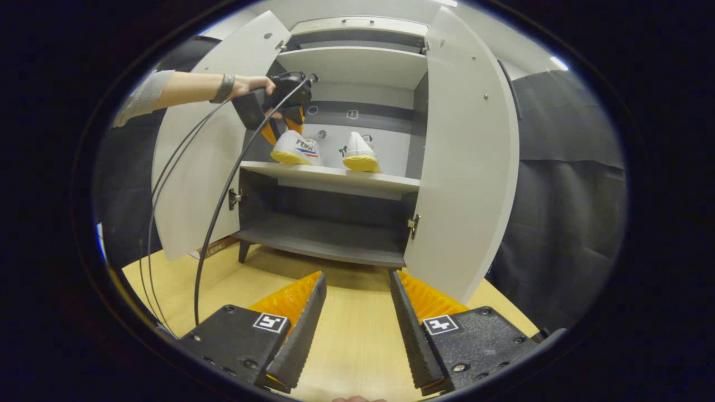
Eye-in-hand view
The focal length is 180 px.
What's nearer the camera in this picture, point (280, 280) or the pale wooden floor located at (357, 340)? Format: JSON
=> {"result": "pale wooden floor located at (357, 340)"}
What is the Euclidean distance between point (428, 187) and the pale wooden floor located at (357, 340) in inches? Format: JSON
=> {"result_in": 14.1}
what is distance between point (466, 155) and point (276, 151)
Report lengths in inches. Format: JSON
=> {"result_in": 13.4}
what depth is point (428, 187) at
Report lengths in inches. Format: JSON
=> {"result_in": 12.3}
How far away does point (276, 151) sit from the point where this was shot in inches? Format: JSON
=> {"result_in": 12.8}
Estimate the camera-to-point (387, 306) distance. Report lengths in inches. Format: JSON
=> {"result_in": 14.0}
